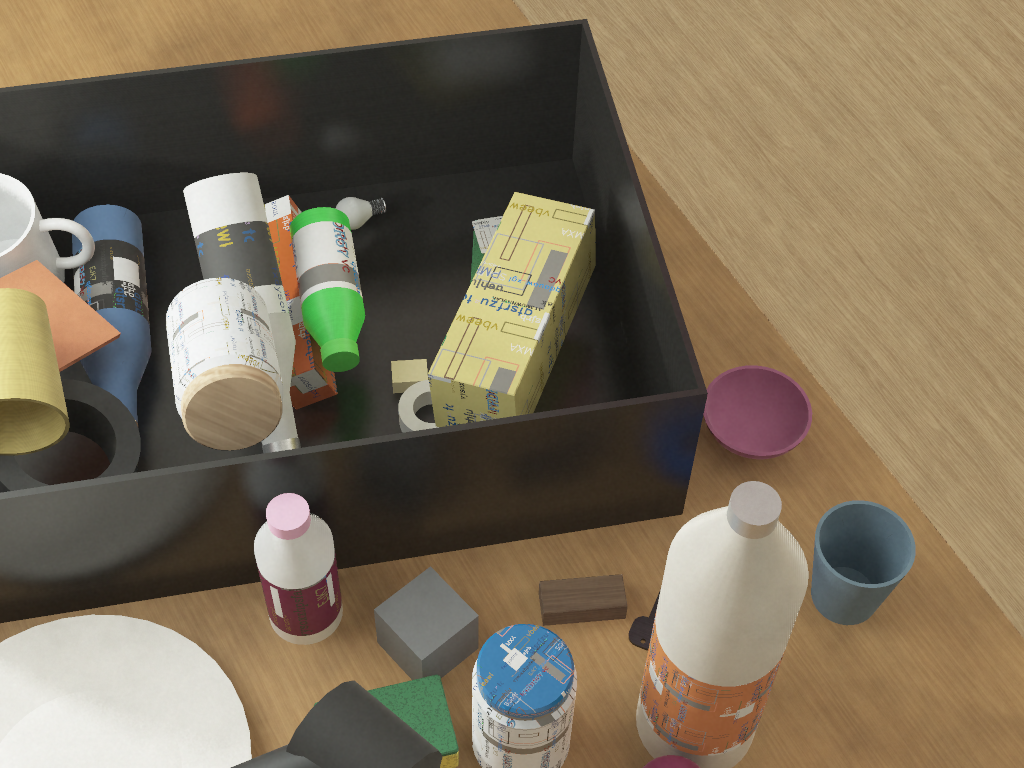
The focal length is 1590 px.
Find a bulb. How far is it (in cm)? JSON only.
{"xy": [360, 210], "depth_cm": 142.7}
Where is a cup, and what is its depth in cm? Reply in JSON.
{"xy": [860, 557], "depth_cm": 124.0}
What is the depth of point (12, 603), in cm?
119.5
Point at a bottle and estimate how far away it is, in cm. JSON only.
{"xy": [720, 629], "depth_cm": 96.8}
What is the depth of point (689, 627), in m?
0.987
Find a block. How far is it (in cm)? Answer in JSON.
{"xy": [408, 373], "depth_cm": 133.6}
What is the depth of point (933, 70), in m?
2.602
